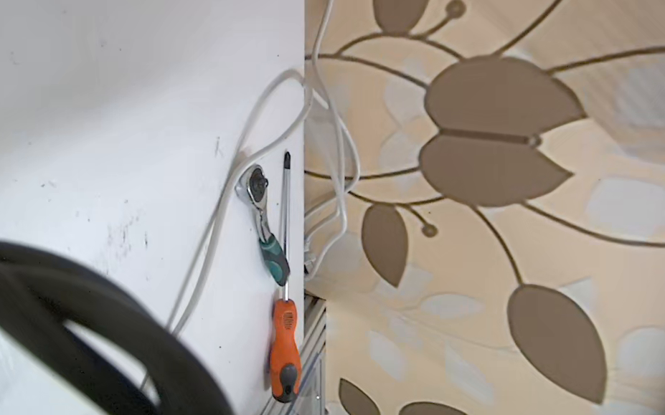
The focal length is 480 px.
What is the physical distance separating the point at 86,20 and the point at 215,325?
10.15 inches

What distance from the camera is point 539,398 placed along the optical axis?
66.0 cm

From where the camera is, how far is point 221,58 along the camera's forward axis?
1.094 ft

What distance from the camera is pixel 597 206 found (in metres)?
0.539

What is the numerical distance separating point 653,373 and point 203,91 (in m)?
0.540

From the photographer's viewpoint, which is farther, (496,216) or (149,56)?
(496,216)

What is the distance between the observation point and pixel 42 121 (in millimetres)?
195

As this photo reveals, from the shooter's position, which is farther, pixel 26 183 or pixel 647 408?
pixel 647 408

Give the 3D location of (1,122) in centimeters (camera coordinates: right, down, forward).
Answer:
(-13.9, -3.4, 17.5)

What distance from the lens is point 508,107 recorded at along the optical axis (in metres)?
0.523

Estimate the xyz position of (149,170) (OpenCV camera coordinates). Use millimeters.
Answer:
(-112, -21, 277)

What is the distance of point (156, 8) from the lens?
0.257m

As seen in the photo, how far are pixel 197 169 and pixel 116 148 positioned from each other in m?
0.087

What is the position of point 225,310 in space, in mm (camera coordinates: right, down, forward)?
(-94, 83, 408)

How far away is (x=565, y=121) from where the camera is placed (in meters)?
0.513

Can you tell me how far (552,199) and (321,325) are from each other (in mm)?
326

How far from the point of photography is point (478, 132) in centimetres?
54.2

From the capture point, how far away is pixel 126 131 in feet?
0.825

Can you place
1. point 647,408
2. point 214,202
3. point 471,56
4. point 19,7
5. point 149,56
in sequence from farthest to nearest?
point 647,408 > point 471,56 > point 214,202 > point 149,56 > point 19,7

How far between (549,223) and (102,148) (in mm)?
467

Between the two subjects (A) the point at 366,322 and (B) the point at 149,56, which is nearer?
(B) the point at 149,56

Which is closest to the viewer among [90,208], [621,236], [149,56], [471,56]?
[90,208]

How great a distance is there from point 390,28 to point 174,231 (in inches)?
12.76
